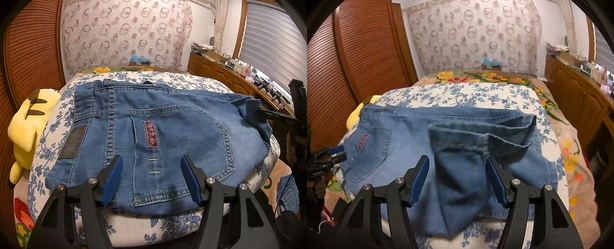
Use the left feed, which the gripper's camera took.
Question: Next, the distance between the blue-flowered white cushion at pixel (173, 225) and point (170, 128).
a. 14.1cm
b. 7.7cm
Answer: a

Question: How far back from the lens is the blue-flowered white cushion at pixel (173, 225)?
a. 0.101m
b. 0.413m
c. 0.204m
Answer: a

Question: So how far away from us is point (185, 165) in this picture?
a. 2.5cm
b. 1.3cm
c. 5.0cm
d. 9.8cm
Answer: d

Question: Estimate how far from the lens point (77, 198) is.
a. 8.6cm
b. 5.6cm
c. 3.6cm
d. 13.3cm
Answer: b

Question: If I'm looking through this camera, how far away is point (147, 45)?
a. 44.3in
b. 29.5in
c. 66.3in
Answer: c

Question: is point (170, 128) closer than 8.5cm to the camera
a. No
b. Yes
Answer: a

